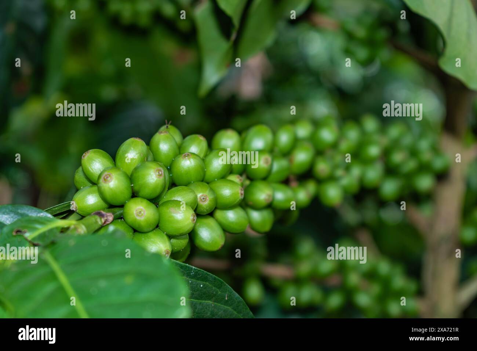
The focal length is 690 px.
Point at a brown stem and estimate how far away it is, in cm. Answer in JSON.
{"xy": [445, 239], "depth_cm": 47.2}
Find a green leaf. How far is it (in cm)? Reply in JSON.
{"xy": [212, 295], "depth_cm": 30.1}
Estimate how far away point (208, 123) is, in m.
0.588
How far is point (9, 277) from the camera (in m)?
0.243
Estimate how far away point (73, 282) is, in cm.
24.0
